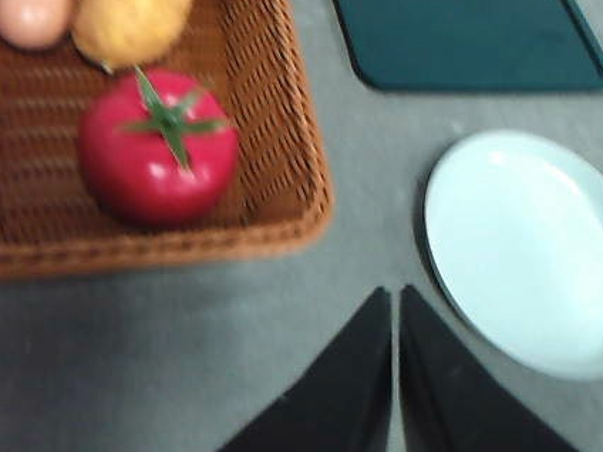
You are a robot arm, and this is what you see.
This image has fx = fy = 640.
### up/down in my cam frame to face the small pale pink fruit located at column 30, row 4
up

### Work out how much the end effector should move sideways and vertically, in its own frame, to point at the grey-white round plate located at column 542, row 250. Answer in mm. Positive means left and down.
(-105, +163)

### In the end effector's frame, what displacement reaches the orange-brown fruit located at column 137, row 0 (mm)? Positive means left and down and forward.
(+147, -22, +268)

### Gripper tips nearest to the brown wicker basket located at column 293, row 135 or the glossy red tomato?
glossy red tomato

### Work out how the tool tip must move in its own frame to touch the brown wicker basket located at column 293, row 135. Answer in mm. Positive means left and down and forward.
(+61, +54, +253)

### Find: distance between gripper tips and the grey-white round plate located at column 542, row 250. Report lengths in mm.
366

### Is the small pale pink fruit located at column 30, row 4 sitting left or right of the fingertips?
left

